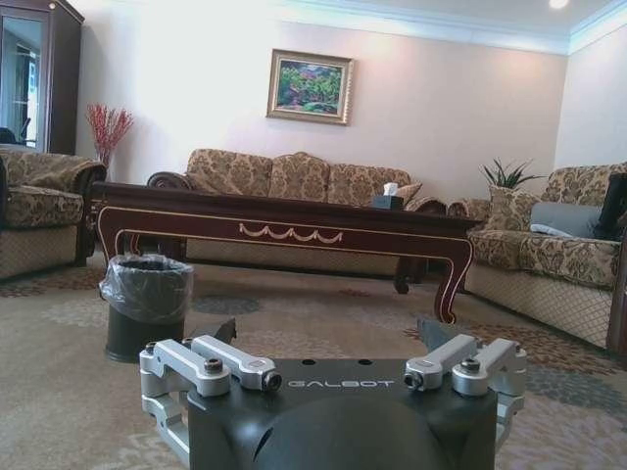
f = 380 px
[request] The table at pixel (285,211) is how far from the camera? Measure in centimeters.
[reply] 167.8cm.
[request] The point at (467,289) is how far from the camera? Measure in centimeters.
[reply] 255.7cm.
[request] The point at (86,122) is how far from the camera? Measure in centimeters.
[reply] 363.8cm.
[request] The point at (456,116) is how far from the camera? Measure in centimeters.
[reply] 383.4cm.
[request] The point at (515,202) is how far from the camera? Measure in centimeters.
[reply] 251.6cm.
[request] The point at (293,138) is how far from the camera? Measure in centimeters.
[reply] 376.5cm.
